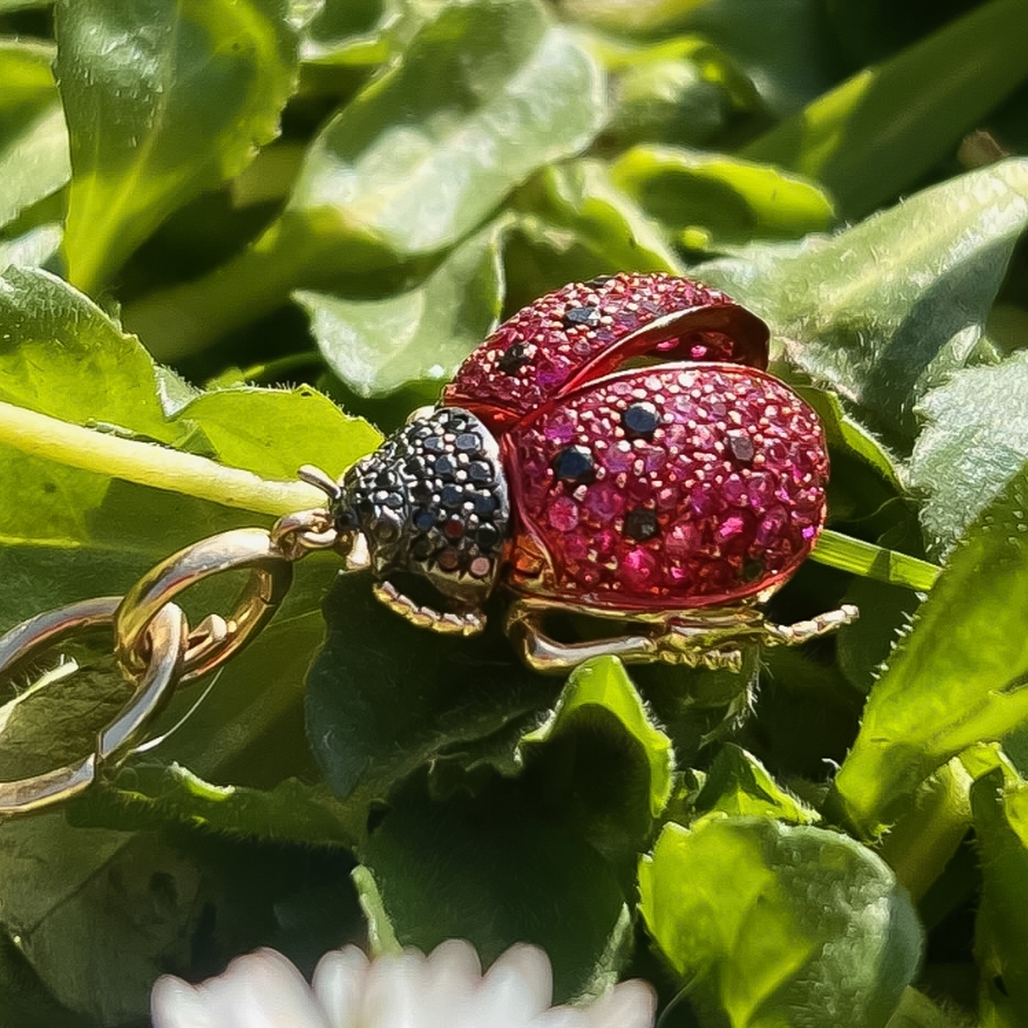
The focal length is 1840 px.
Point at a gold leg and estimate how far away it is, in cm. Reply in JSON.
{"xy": [664, 635], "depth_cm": 7.8}
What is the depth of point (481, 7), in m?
0.101
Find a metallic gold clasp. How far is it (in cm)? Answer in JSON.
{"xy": [213, 627], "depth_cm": 8.0}
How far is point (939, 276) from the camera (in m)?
0.088
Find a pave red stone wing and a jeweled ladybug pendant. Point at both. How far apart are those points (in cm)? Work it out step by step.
Pave red stone wing: pixel (667, 489), depth ~ 7.5 cm
Jeweled ladybug pendant: pixel (604, 480), depth ~ 7.6 cm
Gap in the image plane ~ 0.3 cm
Depth gap = 7.6 - 7.5 = 0.1 cm
Straight-line distance = sqrt(gap in the image plane**2 + depth gap**2) = sqrt(0.3**2 + 0.1**2) = 0.3 cm
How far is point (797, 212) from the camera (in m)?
0.099
